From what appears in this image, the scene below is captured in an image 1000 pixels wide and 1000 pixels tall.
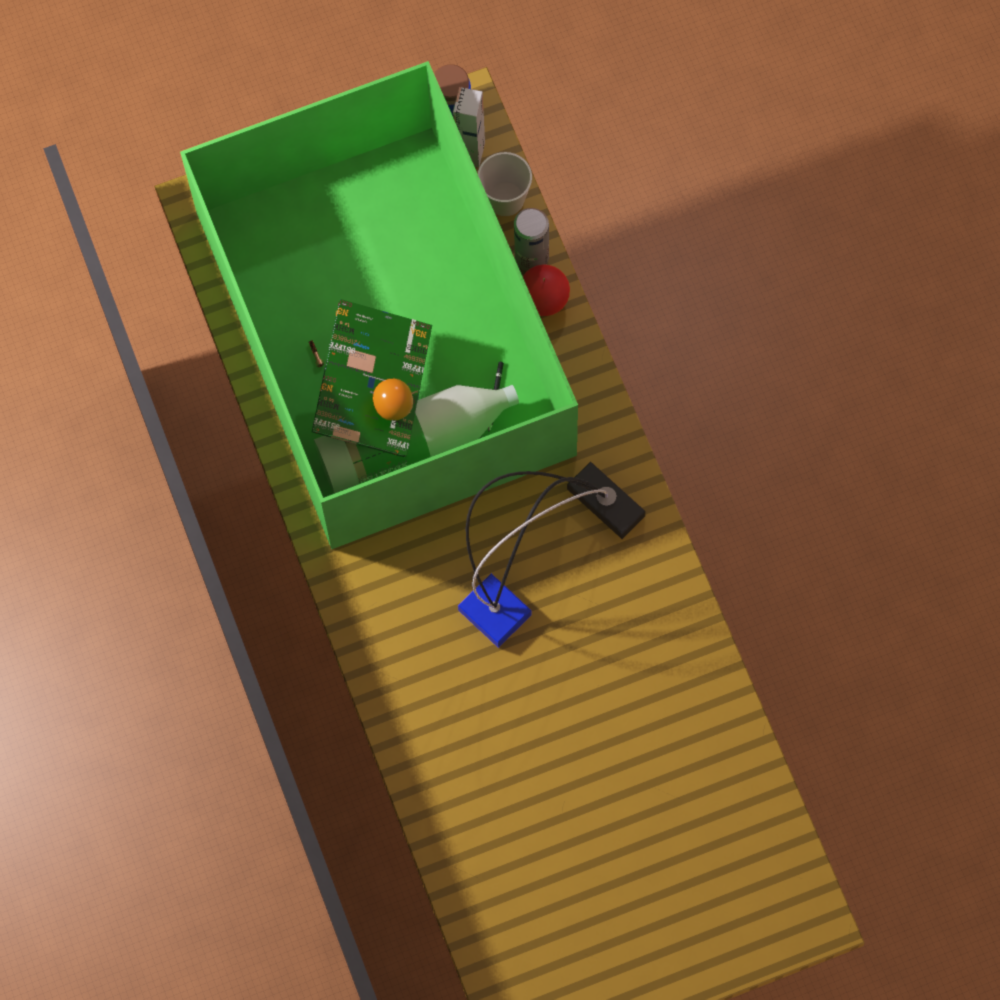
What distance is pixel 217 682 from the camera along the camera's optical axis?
524.9cm

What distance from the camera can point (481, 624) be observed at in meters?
4.496

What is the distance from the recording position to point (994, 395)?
5396mm

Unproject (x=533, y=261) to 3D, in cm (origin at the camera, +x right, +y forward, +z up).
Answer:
(5.2, 466.3, 36.8)

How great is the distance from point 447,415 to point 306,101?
1.261 meters

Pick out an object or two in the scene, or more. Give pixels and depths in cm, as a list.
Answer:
- cup [505, 182]: 475.4 cm
- can [531, 238]: 458.4 cm

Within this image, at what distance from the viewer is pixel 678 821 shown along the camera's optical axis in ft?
14.517

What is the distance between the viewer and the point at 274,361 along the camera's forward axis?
4664 mm

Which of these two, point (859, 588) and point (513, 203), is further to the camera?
point (859, 588)

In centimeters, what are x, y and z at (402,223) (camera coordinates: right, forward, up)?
(-15.3, 473.6, 43.3)

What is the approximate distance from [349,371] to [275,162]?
15.38 inches

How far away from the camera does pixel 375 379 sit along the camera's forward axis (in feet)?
14.855

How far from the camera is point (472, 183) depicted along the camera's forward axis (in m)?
4.574

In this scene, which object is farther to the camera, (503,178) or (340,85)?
(340,85)

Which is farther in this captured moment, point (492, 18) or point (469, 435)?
point (492, 18)

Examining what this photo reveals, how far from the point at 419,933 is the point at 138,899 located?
481 mm

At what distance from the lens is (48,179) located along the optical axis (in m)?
5.562

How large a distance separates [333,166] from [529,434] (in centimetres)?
62.3
